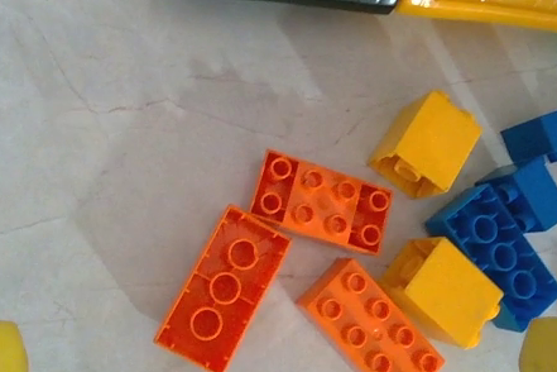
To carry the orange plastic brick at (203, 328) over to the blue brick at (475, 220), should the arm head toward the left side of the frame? No.
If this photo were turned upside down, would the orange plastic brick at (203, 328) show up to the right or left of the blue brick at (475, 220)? Right.
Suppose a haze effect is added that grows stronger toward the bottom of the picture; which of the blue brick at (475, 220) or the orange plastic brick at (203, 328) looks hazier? The orange plastic brick.
